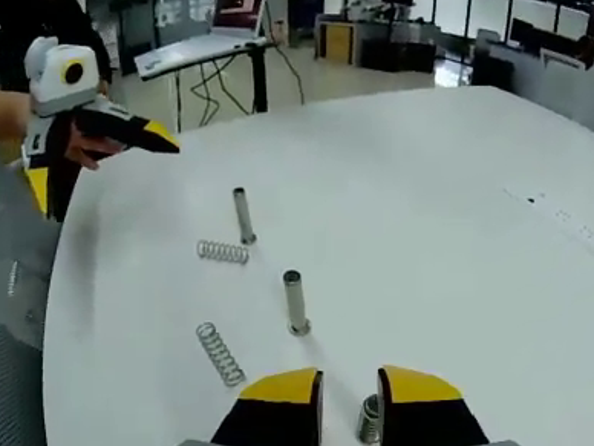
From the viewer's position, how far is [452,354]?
0.204 m

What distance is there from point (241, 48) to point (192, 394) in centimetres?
59.4

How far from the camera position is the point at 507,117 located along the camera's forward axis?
0.652m

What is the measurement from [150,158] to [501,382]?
574 millimetres

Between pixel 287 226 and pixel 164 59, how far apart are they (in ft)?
1.652

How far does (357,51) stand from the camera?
442.9 centimetres

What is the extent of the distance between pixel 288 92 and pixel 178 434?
363.0cm

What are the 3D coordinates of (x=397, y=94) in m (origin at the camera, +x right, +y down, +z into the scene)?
(0.250, -0.334, 0.759)

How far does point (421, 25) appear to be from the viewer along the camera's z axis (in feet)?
14.094

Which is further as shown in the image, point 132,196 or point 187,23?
point 187,23

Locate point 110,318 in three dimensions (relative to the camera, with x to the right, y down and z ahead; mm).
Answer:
(-173, 84, 252)

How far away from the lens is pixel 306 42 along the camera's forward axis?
16.934 ft

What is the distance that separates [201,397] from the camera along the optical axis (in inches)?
7.64

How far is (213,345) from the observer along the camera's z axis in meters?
0.229

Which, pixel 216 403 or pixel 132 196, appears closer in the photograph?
pixel 216 403

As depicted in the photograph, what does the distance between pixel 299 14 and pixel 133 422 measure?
609.6 cm

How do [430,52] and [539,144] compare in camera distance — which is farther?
[430,52]

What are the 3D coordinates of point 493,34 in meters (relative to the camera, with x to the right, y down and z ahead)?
(2.871, -2.929, 3.638)

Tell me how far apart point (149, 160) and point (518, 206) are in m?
0.575

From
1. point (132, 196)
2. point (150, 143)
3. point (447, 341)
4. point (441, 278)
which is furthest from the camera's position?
point (132, 196)

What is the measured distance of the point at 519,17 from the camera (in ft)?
10.857

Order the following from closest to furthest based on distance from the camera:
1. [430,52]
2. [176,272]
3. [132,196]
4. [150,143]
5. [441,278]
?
[441,278] < [176,272] < [150,143] < [132,196] < [430,52]

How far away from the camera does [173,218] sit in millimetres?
370
